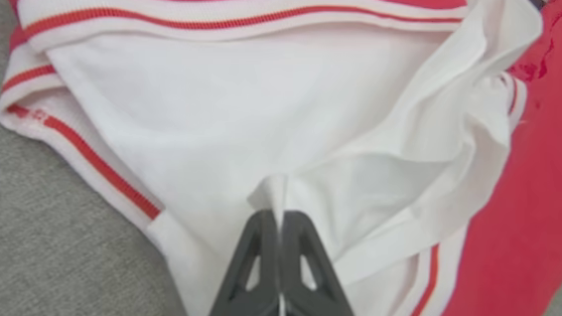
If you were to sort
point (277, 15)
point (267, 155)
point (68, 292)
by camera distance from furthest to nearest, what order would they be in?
1. point (277, 15)
2. point (267, 155)
3. point (68, 292)

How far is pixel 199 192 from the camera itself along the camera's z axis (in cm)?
13.9

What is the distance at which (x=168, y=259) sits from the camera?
0.134 m

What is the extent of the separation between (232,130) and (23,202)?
0.062m

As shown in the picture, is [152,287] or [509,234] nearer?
[152,287]

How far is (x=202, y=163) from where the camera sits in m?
0.143

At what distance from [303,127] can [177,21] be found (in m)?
0.051

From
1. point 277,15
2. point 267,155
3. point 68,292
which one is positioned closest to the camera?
point 68,292

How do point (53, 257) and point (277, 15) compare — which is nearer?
point (53, 257)

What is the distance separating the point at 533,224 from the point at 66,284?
169mm

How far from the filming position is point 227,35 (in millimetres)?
161

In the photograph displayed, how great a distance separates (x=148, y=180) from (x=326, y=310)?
77 millimetres

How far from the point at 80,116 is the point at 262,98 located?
55 mm

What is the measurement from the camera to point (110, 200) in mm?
142

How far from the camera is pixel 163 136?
0.469ft

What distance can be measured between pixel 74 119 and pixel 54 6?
0.104 feet

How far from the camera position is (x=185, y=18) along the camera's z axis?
6.17 inches

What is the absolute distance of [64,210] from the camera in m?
0.138

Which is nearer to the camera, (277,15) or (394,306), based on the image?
(394,306)

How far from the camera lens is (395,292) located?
0.146 metres

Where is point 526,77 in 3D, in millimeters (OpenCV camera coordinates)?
(106, -35, 210)

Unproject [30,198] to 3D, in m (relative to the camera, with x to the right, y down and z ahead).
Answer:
(-0.070, 0.011, 0.137)

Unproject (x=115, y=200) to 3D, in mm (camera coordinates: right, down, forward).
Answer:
(-48, 12, 143)
